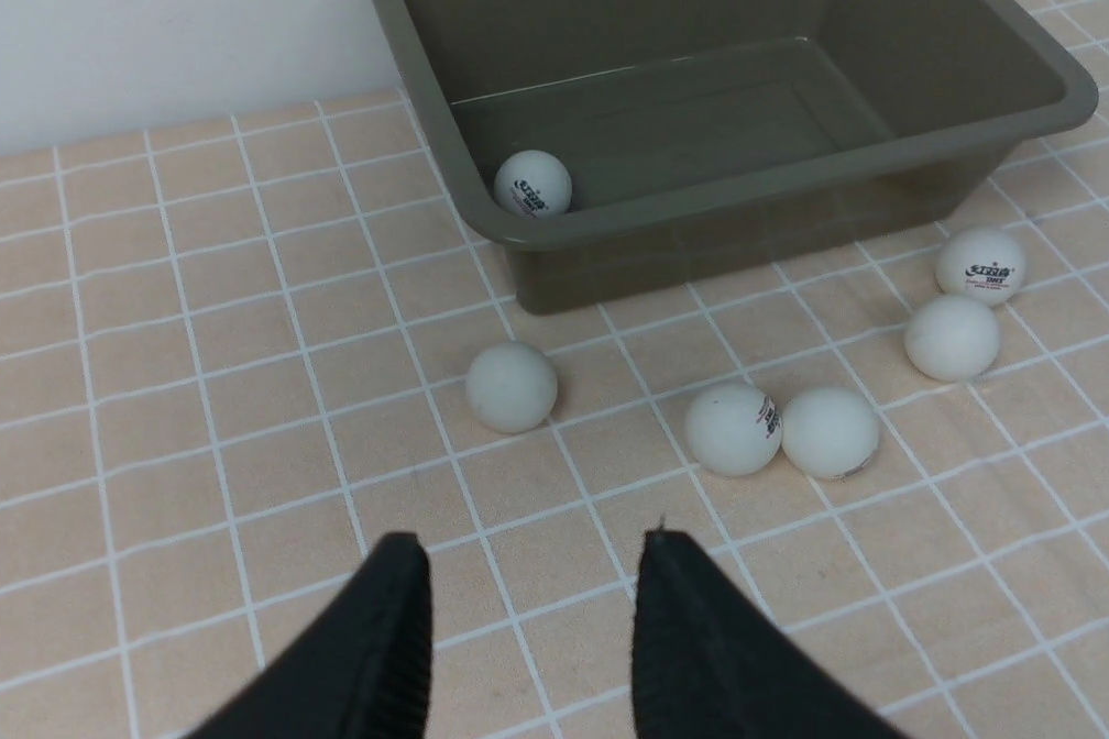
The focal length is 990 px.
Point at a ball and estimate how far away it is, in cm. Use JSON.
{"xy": [734, 418], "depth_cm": 40.7}
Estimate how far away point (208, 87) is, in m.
0.558
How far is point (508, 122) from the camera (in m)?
0.567
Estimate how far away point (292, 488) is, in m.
0.422
